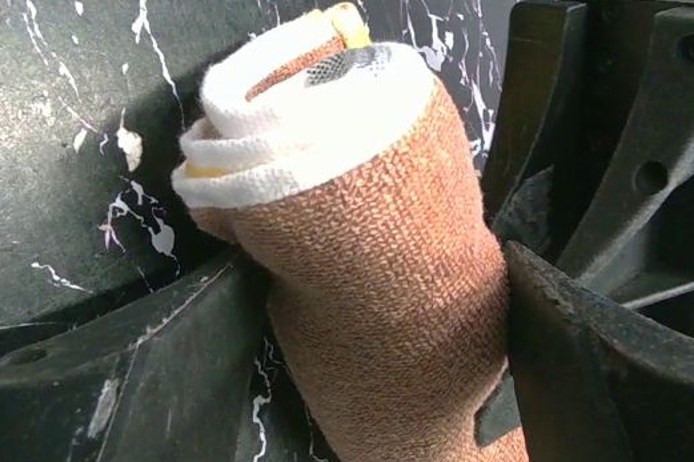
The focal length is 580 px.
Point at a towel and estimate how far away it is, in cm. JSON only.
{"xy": [327, 176], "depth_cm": 10.0}
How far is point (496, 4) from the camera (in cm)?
27.1
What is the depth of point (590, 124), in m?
0.18
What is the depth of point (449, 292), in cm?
12.0
